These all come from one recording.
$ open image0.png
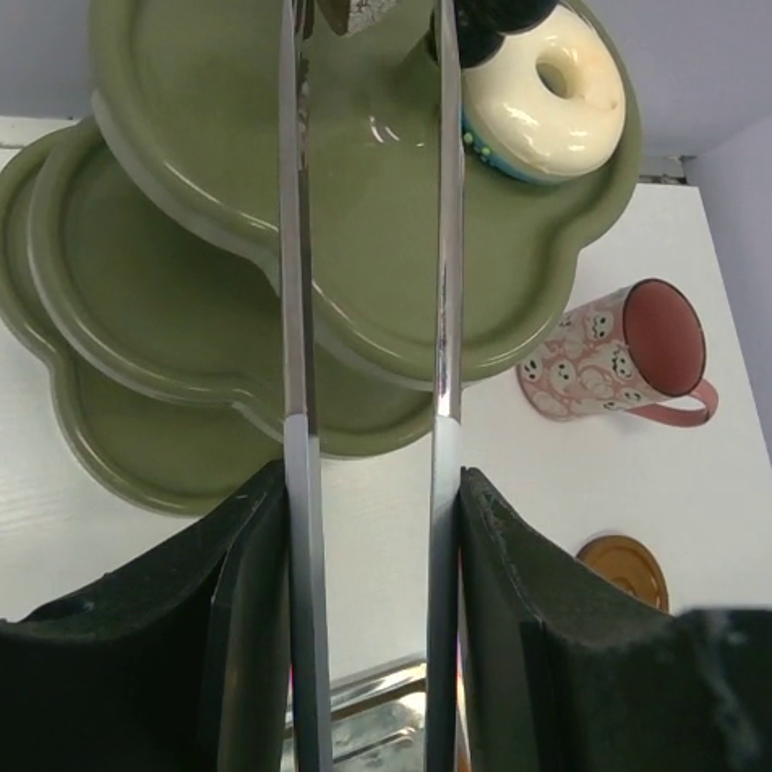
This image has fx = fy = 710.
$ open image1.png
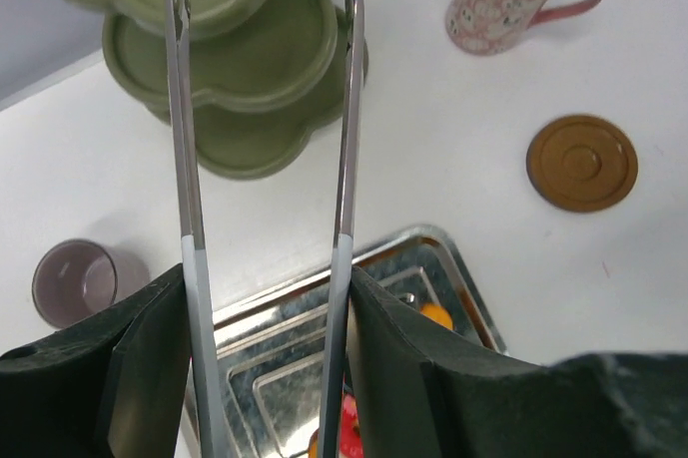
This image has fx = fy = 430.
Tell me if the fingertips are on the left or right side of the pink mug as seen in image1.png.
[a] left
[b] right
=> [a] left
